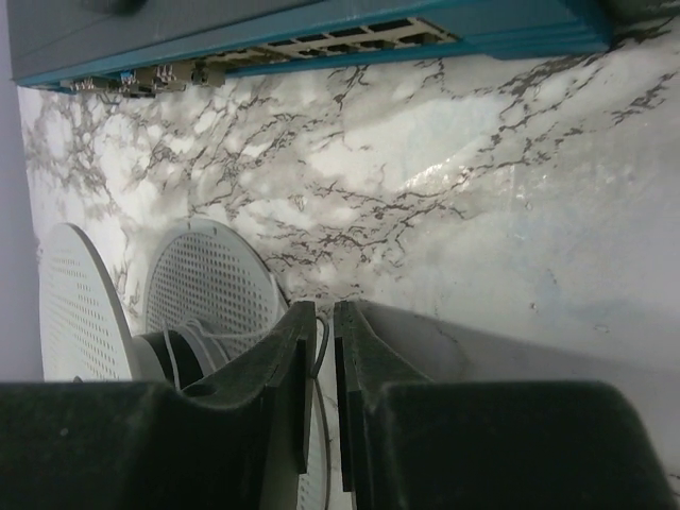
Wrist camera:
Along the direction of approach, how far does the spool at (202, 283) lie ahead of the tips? about 0.057 m
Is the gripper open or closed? It is nearly closed, with only a narrow gap between the fingertips.
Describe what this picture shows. Black gripper fingers reach over a marble-patterned surface with a pale perforated spool on the left and a teal device with a row of ports at the top.
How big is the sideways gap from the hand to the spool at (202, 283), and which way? left: 0.071 m
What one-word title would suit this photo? Workspace
